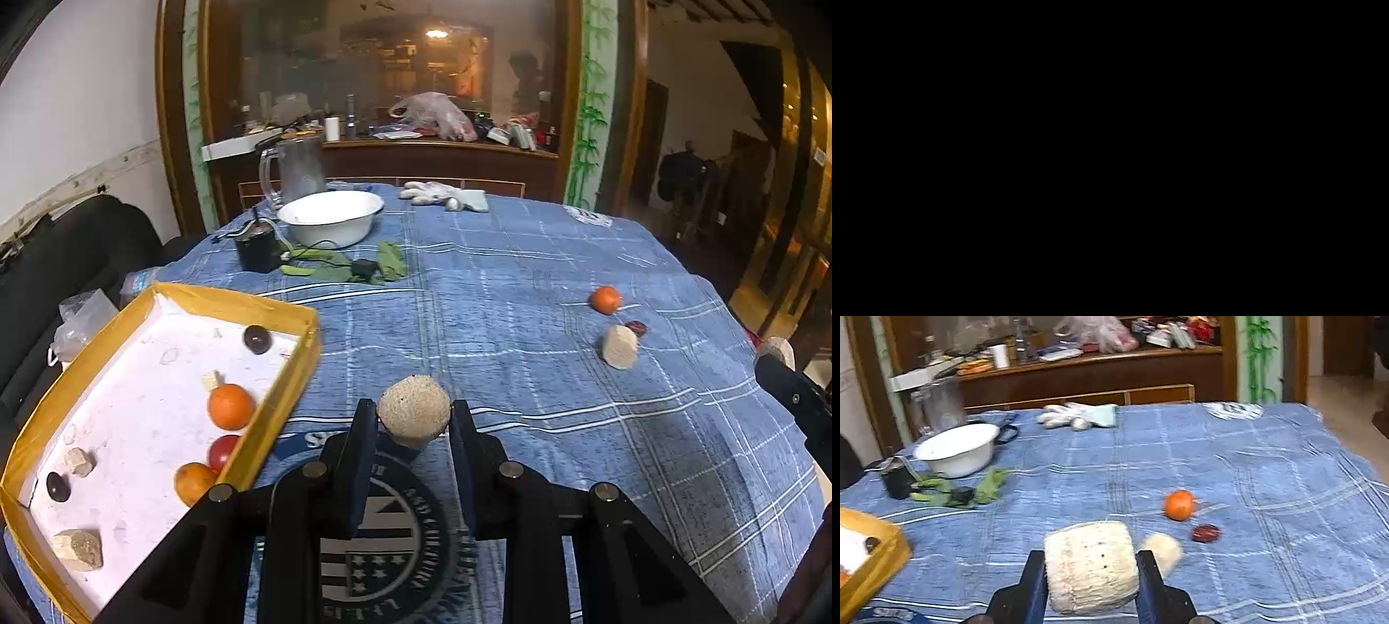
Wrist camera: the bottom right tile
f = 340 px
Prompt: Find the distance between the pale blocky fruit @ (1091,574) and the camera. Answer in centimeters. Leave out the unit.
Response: 10.6

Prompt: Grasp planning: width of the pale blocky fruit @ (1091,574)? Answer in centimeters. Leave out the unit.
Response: 3.0

